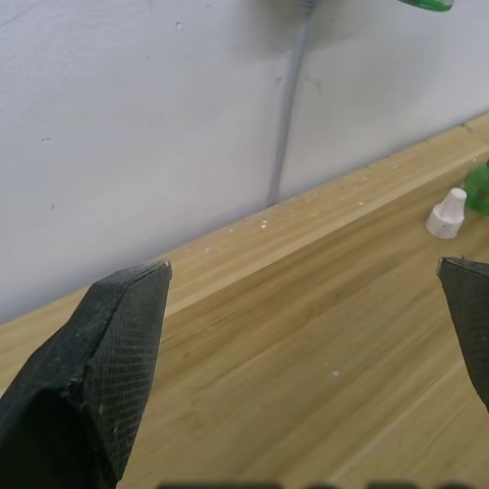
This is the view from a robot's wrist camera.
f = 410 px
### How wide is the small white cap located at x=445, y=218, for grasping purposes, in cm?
About 2.5 centimetres.

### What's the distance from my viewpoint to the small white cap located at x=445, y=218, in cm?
About 34.0 centimetres.

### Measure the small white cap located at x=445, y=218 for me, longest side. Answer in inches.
About 1.7 inches.

